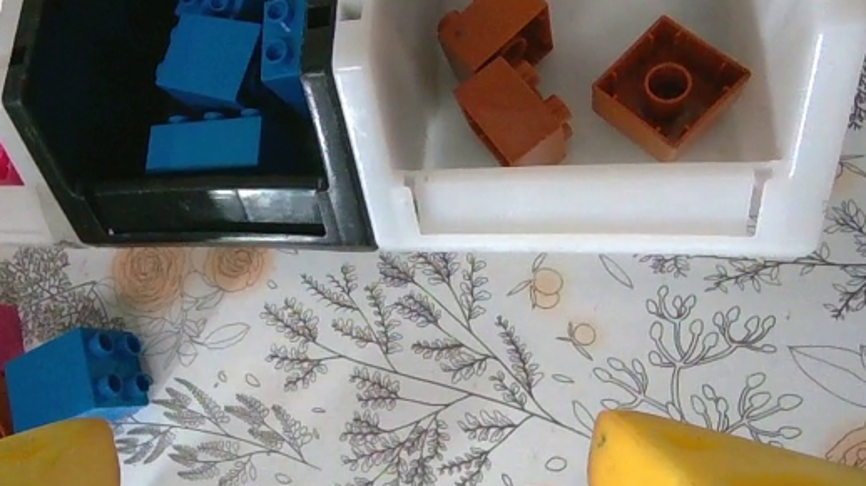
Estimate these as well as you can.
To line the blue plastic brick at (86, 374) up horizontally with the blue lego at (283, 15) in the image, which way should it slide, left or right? right
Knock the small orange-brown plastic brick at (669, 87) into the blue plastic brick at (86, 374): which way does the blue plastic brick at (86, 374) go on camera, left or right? left
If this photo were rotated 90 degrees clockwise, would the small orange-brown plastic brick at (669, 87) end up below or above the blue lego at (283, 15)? below
